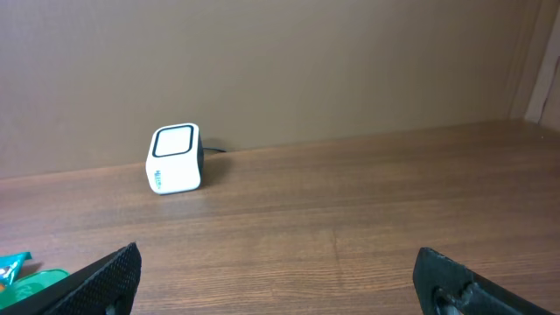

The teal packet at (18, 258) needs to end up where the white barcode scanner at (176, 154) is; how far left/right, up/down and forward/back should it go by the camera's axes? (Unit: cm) 16 right / 13 up / 13 forward
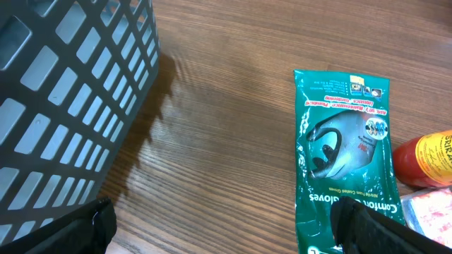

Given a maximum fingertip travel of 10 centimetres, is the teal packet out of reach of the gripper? Yes
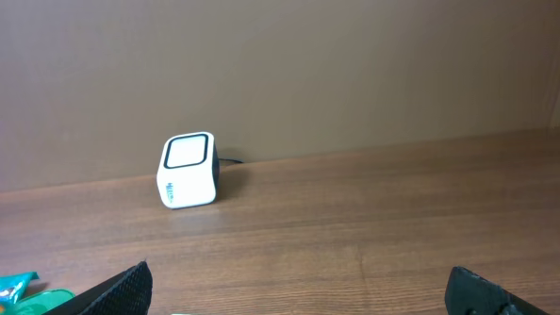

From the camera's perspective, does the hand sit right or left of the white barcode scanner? right
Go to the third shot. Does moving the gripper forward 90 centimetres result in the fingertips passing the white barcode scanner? Yes
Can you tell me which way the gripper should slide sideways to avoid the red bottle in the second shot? left
